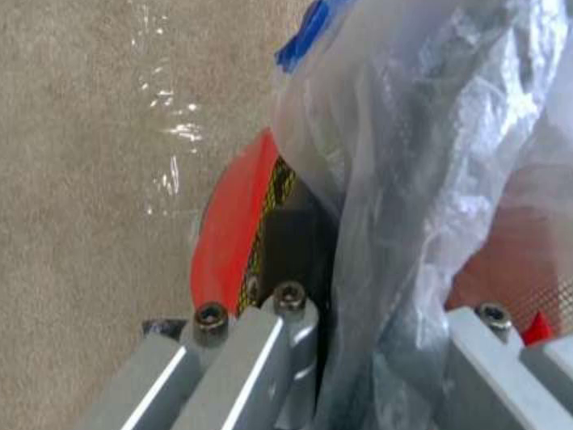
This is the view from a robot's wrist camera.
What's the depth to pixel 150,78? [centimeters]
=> 41.7 centimeters.
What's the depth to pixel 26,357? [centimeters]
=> 36.4 centimeters.
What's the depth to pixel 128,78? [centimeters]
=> 40.9 centimeters.
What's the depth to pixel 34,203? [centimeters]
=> 37.4 centimeters.
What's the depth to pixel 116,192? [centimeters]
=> 40.0 centimeters.
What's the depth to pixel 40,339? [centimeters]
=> 36.9 centimeters.
